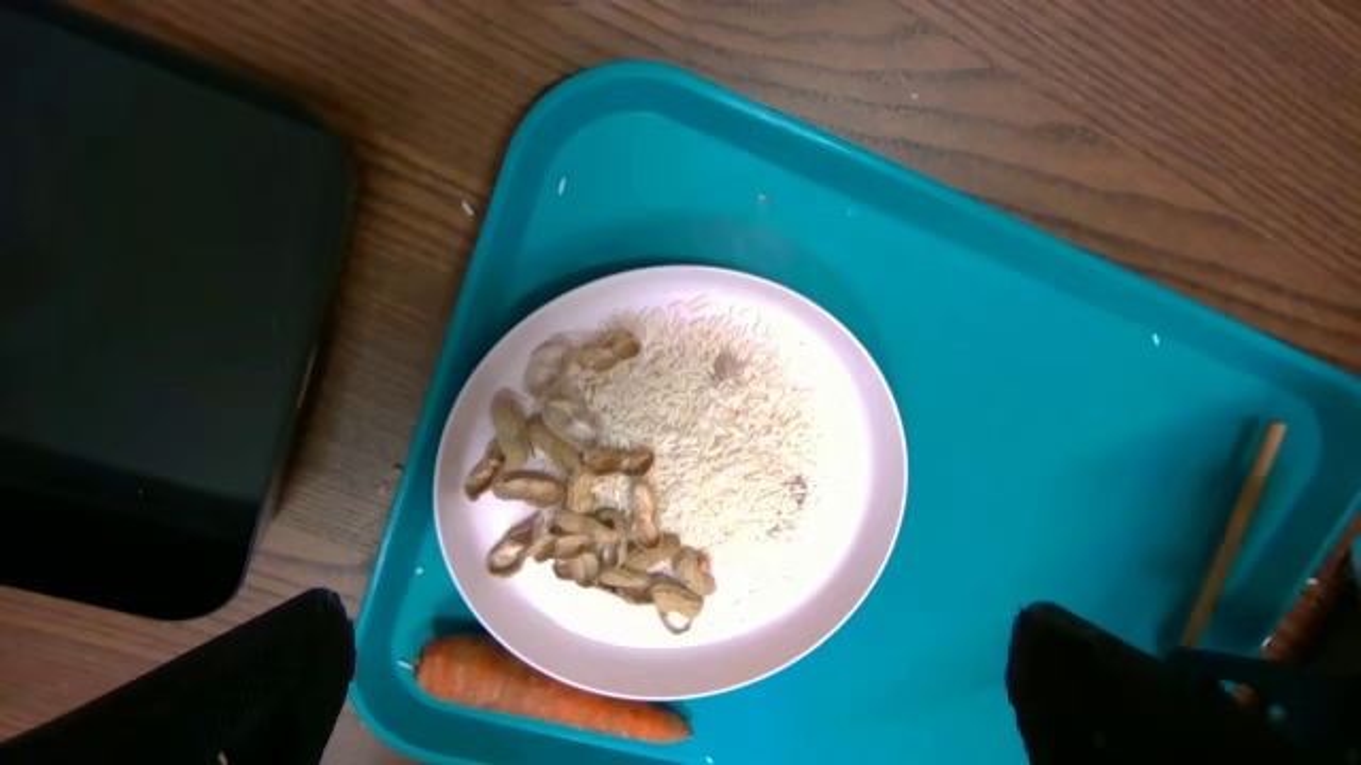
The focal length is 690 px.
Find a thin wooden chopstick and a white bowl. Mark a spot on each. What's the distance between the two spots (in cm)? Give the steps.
Thin wooden chopstick: at (1264, 460), depth ~ 32.0 cm
White bowl: at (592, 638), depth ~ 29.7 cm
Difference across the image ~ 32.0 cm
Depth difference = 32.0 - 29.7 = 2.3 cm
Total distance = sqrt(difference across the image**2 + depth difference**2) = sqrt(32.0**2 + 2.3**2) = 32.1 cm
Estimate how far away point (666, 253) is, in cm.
26.3
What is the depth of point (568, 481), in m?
0.27
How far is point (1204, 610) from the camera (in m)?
0.34
